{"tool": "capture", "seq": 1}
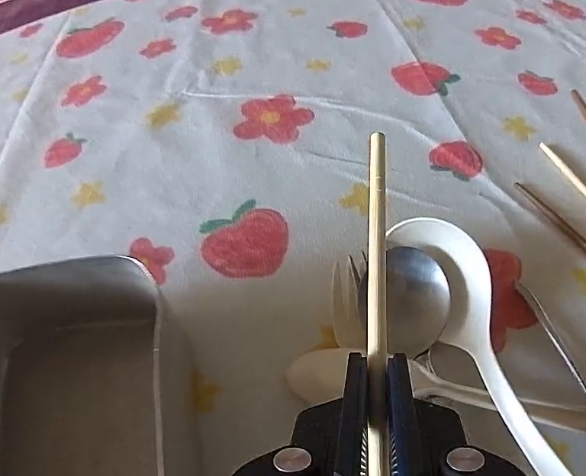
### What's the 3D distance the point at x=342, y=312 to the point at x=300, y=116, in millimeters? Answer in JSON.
{"result_mm": 156}

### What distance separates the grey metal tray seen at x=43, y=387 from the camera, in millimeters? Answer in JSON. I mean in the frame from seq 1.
{"result_mm": 213}

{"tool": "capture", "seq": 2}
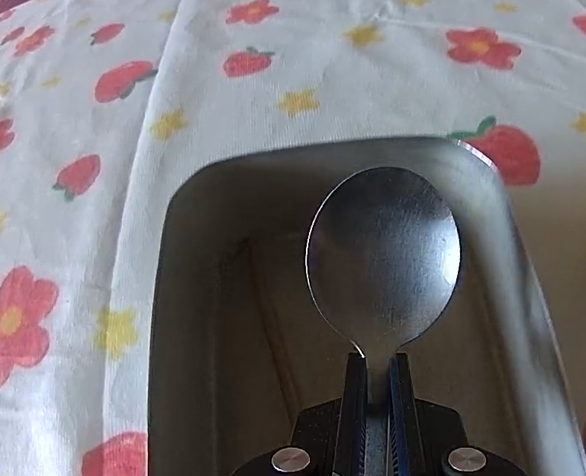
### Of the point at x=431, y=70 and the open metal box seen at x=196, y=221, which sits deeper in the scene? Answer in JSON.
{"result": "point at x=431, y=70"}

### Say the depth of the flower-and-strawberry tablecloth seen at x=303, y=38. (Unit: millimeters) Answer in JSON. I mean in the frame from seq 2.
{"result_mm": 320}

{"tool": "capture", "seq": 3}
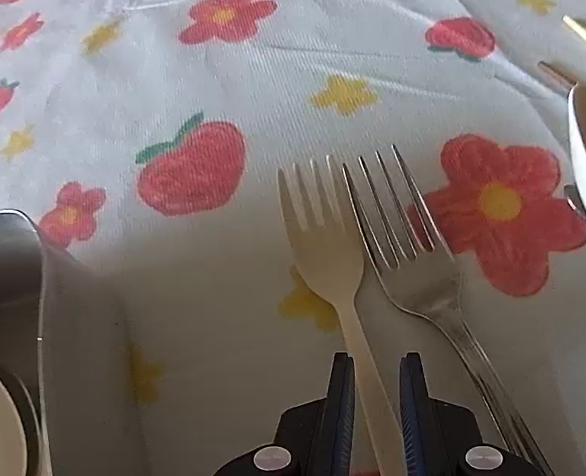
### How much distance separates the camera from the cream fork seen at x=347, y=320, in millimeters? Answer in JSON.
{"result_mm": 151}

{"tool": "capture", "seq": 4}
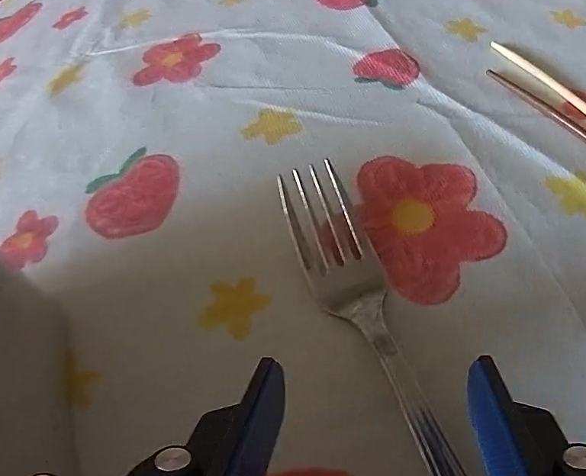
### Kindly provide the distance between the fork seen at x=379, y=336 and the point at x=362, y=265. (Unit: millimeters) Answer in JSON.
{"result_mm": 28}

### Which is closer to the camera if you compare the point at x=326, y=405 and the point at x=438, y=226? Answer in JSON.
{"result": "point at x=326, y=405"}

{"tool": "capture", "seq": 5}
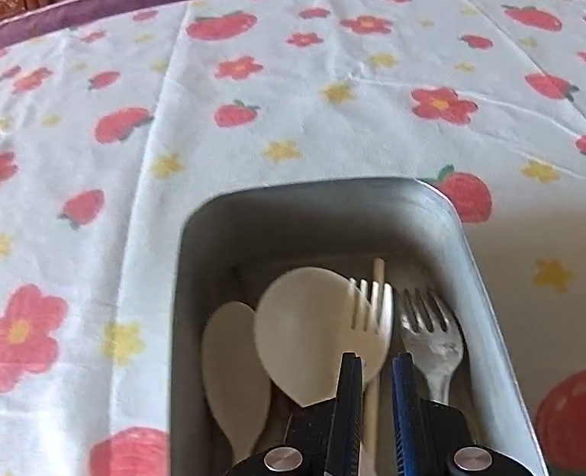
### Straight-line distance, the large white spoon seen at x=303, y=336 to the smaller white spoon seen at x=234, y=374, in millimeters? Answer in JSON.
{"result_mm": 35}

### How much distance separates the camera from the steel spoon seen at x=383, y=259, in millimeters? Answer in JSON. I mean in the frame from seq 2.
{"result_mm": 125}

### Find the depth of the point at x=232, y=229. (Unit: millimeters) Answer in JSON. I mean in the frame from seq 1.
{"result_mm": 265}

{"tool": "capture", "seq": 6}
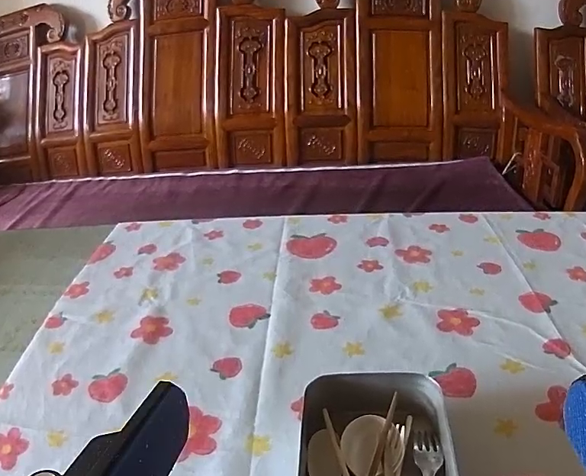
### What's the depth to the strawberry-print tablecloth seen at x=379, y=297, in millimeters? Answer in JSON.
{"result_mm": 606}

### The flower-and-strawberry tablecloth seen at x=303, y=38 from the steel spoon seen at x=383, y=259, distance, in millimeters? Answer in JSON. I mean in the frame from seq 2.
{"result_mm": 247}

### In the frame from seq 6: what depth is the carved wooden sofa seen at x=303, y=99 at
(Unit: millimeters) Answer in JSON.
{"result_mm": 1407}

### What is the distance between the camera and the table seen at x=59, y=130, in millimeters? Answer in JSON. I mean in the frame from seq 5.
{"result_mm": 376}

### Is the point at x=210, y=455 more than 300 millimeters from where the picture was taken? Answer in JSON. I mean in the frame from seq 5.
{"result": false}

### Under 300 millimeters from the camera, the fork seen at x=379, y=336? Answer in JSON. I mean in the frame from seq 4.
{"result": true}

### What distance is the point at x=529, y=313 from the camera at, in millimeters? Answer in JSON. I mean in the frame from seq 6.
{"result_mm": 544}

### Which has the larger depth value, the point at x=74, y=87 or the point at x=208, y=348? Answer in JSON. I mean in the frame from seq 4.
{"result": "point at x=74, y=87"}

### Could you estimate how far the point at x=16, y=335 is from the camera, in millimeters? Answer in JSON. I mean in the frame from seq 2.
{"result_mm": 214}

